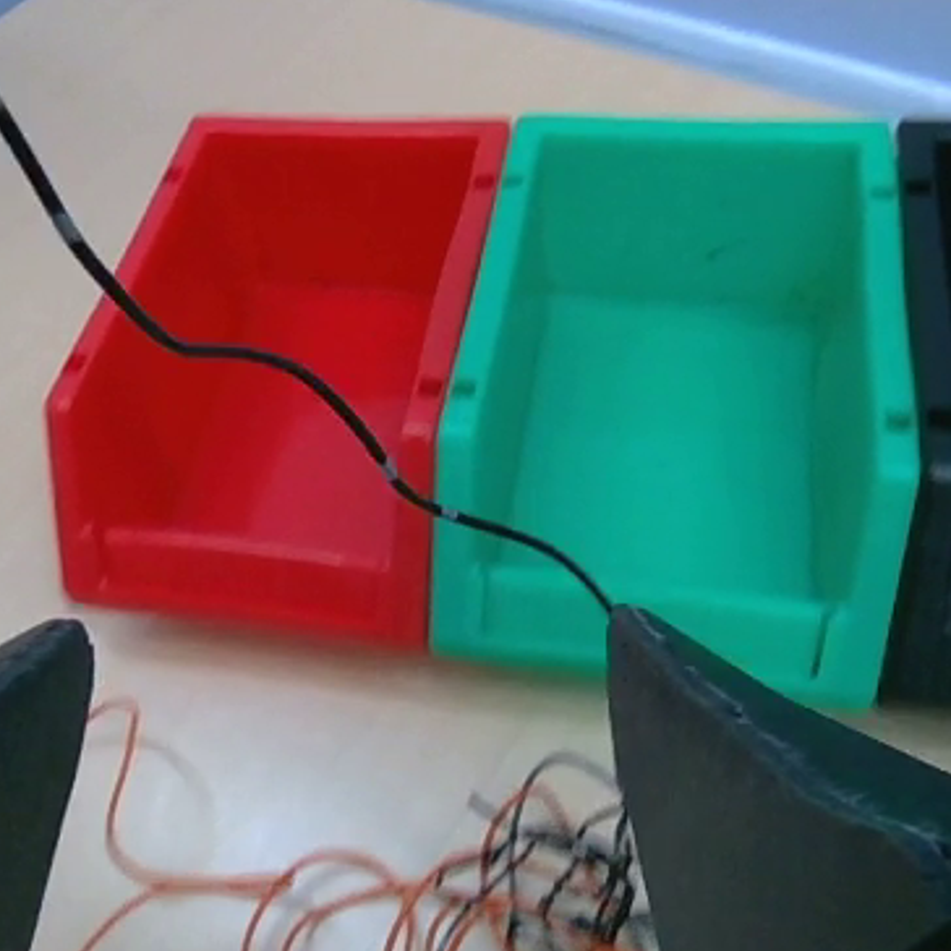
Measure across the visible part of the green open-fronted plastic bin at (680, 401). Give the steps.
True size ≈ 12.1 cm
Edge pixels: (462, 339), (916, 429)
Apparent size = √((916 - 462)² + (429 - 339)²) = 463 px
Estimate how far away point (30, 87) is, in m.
0.560
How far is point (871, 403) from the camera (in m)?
0.267
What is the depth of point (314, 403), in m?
0.392
